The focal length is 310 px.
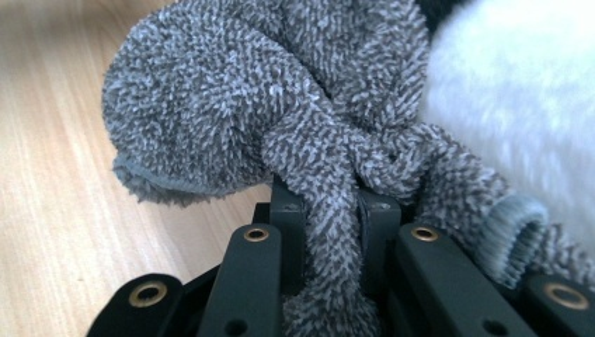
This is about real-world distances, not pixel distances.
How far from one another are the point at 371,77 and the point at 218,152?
0.154 ft

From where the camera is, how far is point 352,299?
7.3 cm

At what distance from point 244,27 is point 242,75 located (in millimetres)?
14

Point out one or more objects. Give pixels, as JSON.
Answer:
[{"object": "white fur", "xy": [512, 98]}]

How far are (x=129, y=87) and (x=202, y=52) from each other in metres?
0.022

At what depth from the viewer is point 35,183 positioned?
7.27 inches

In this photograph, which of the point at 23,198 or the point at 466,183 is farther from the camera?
the point at 23,198

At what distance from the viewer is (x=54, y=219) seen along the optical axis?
175 mm

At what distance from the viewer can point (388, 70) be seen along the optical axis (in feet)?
0.267

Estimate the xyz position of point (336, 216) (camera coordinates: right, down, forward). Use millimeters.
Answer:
(10, 12, 76)

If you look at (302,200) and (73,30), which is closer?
(302,200)

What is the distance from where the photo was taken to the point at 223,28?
0.085 metres

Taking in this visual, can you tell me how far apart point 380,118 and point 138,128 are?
68 mm

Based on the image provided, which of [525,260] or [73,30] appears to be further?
[73,30]

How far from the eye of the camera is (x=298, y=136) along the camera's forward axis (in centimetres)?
8.2

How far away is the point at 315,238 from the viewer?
0.250ft

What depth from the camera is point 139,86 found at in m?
0.084

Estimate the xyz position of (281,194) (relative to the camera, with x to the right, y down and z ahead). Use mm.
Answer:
(-4, 7, 81)
